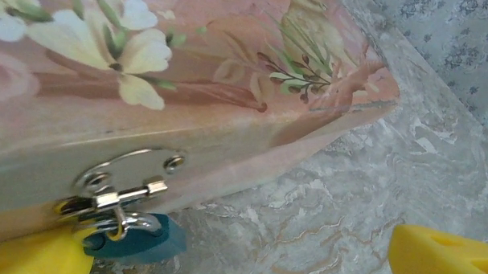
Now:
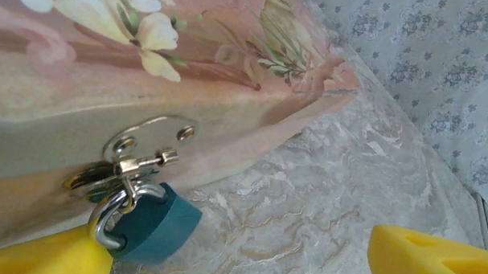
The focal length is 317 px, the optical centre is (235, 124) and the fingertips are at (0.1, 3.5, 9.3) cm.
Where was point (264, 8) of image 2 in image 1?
[288, 11]
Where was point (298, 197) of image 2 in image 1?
[336, 206]
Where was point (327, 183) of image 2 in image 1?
[369, 189]
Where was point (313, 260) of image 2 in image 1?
out of view
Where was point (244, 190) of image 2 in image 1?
[276, 202]
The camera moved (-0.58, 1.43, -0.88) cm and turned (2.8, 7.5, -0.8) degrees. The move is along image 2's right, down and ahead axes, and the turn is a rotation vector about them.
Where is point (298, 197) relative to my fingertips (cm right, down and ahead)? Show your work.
Match in image 1: (336, 206)
Lens distortion: small
Without the rotation = (336, 206) rotated by (-2.8, -7.5, 0.8) degrees = (292, 221)
Disparity in y = 221 - 197 = 24 px
Pixels from centre = 221 - 124 = 97 px
Depth = (focal length * move down - pixels from centre * move ahead) / disparity = (317 * 1.43 - 97 * (-0.88)) / 24 = (453.31 - (-85.36)) / 24 = 538.67 / 24 = 22.4 cm
Right of the camera = (x - centre x) * depth / focal length = (298 - 235) * 22.4 / 317 = 4.5 cm
Down from the camera = (y - centre y) * depth / focal length = (197 - 124) * 22.4 / 317 = 5.2 cm
From the fingertips = (right, down, depth) - fingertips = (4.5, 5.2, 22.4) - (0.1, 3.5, 9.3) = (4.4, 1.7, 13.1) cm
If I closed now, would that point be between the fingertips? no
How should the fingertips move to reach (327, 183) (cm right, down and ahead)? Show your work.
Match in image 1: (369, 189)
Lens distortion: small
Without the rotation = (369, 189) rotated by (-2.8, -7.5, 0.8) degrees = (323, 204)
Disparity in y = 204 - 183 = 21 px
Pixels from centre = 204 - 124 = 80 px
Depth = (focal length * move down - pixels from centre * move ahead) / disparity = (317 * 1.43 - 80 * (-0.88)) / 21 = (453.31 - (-70.4)) / 21 = 523.71 / 21 = 24.9 cm
Right of the camera = (x - centre x) * depth / focal length = (327 - 235) * 24.9 / 317 = 7.2 cm
Down from the camera = (y - centre y) * depth / focal length = (183 - 124) * 24.9 / 317 = 4.6 cm
From the fingertips = (right, down, depth) - fingertips = (7.2, 4.6, 24.9) - (0.1, 3.5, 9.3) = (7.1, 1.1, 15.6) cm
If I closed now, would that point be between the fingertips? no
